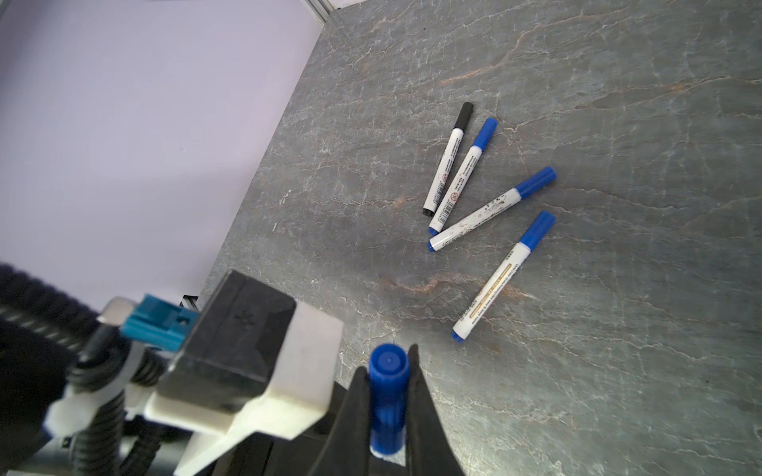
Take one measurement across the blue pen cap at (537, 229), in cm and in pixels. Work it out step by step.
Physical size ≈ 3.4 cm
Edges: (526, 245), (550, 213)
Size in the image = √((550 − 526)² + (245 − 213)²) = 40 px
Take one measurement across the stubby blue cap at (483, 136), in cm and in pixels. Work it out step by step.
Physical size ≈ 3.4 cm
Edges: (478, 147), (493, 118)
Size in the image = √((493 − 478)² + (147 − 118)²) = 33 px
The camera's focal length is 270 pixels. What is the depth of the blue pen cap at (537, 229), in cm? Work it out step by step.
Distance from the camera = focal length × physical size / size in the image = 270 × 3.4 / 40 = 22.9 cm
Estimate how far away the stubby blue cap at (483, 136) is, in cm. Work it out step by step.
Distance from the camera = focal length × physical size / size in the image = 270 × 3.4 / 33 = 27.8 cm
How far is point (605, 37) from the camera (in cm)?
26.5
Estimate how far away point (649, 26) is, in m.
0.246
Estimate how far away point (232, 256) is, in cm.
55.8
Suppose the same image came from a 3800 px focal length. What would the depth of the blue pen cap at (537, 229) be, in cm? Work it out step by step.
Distance from the camera = focal length × physical size / size in the image = 3800 × 3.4 / 40 = 323.0 cm
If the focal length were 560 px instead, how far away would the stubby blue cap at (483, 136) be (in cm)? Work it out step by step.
Distance from the camera = focal length × physical size / size in the image = 560 × 3.4 / 33 = 57.7 cm
